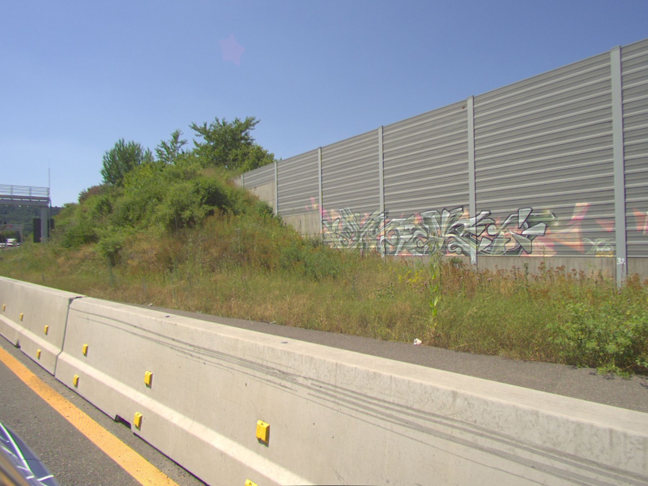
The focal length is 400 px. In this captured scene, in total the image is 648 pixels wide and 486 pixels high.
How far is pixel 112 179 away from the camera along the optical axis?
48721mm

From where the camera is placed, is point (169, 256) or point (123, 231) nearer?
point (169, 256)

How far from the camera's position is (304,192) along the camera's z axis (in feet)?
66.0

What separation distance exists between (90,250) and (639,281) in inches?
847

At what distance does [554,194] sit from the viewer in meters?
10.8

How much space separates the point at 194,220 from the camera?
62.9 ft

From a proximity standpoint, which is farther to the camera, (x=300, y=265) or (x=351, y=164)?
(x=351, y=164)

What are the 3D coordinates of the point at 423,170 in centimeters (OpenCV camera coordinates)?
(354, -251, 1427)

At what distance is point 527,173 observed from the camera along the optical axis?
11382 millimetres

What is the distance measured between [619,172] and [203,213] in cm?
1570

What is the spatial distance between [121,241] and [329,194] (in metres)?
9.48

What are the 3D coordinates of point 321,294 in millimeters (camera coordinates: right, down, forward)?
(-49, 1228, 9897)

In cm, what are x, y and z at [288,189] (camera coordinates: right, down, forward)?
(-188, -271, 2128)

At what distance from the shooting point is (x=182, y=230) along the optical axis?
1791 cm

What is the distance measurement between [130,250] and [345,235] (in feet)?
32.5

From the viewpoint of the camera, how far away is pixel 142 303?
11.3m

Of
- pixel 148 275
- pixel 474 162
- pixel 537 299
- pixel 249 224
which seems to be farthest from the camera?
pixel 249 224

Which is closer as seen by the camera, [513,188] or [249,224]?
[513,188]

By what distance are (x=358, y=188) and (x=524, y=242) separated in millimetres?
7339

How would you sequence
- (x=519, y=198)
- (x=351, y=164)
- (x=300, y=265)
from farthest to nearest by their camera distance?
(x=351, y=164) → (x=300, y=265) → (x=519, y=198)

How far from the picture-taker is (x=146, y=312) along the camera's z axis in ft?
31.2

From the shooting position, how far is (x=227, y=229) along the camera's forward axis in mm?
17051

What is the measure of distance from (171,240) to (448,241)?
1124 cm
